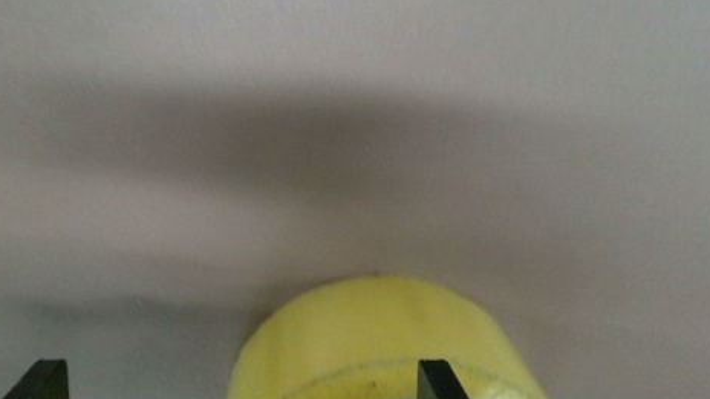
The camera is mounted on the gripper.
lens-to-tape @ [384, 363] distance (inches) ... 6.1
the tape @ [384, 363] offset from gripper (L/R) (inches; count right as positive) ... +1.5
